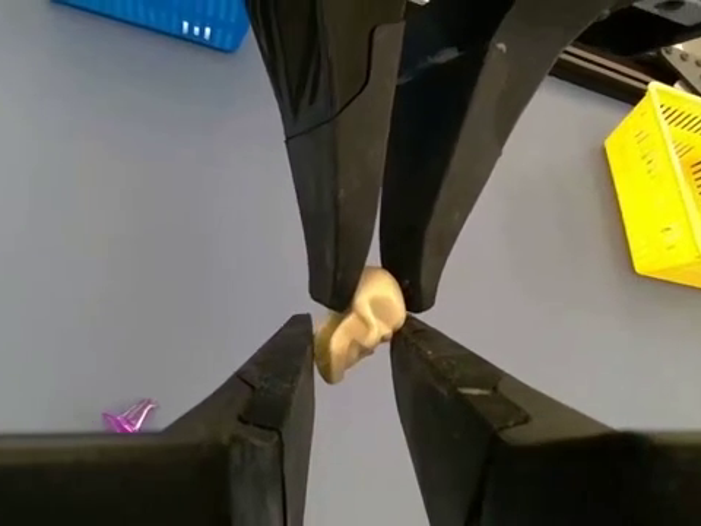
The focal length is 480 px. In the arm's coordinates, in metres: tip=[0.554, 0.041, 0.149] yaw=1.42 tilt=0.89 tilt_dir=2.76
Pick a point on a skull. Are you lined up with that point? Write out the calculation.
Skull: pixel (359, 328)
Where the gripper would land if lowered straight down: (353, 343)
Gap right in the picture ~ -0.005 m
Gap up in the picture ~ -0.002 m
Picture right, in the arm's axes = (cos(yaw), sin(yaw)) = (cos(1.42), sin(1.42)) = (0.150, 0.989)
Picture up, in the arm's axes = (-sin(yaw), cos(yaw)) = (-0.989, 0.150)
Move = gap right * picture right + gap up * picture up = -0.005 * (0.150, 0.989) + (-0.002) * (-0.989, 0.150) = (0.001, -0.005) m
Goal = tip + move = (0.554, 0.041) + (0.001, -0.005) = (0.555, 0.036) m
Length of the move = sqrt(0.001**2 + (-0.005)**2) = 0.005 m
Lined up (within 0.02 m)? 0.005 < 0.02, so yes
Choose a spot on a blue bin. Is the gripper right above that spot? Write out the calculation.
Blue bin: pixel (208, 22)
Where the gripper would land if lowered straight down: (353, 343)
Gap right in the picture ~ -0.049 m
Gap up in the picture ~ 0.241 m
Picture right, in the arm's axes = (cos(yaw), sin(yaw)) = (cos(1.42), sin(1.42)) = (0.150, 0.989)
Picture up, in the arm's axes = (-sin(yaw), cos(yaw)) = (-0.989, 0.150)
Move = gap right * picture right + gap up * picture up = -0.049 * (0.150, 0.989) + 0.241 * (-0.989, 0.150) = (-0.246, -0.012) m
Goal = tip + move = (0.554, 0.041) + (-0.246, -0.012) = (0.308, 0.029) m
Length of the move = sqrt((-0.246)**2 + (-0.012)**2) = 0.246 m
Lined up (within 0.02 m)? 0.246 >= 0.02, so no
